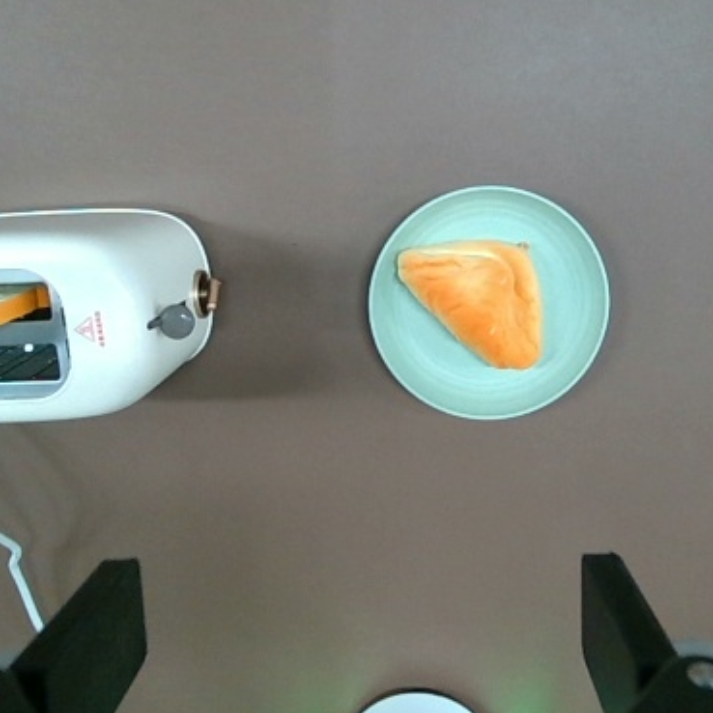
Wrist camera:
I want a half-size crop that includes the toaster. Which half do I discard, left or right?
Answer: right
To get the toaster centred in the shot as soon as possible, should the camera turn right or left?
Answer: left
